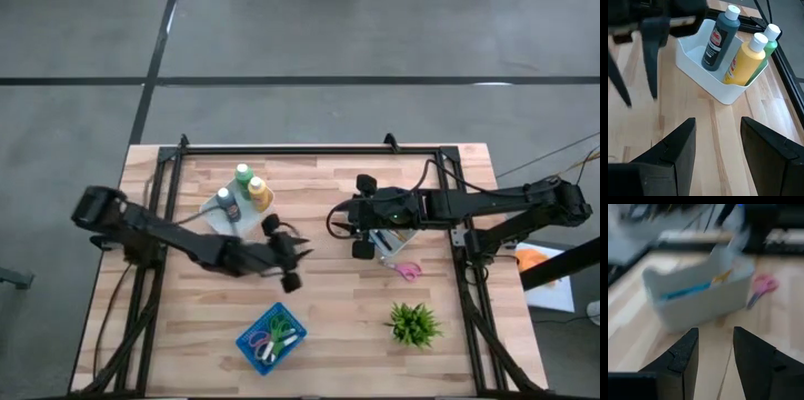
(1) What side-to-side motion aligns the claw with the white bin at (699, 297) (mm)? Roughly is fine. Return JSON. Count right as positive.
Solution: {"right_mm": -13}
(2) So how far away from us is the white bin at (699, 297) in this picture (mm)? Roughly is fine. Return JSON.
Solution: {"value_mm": 287}
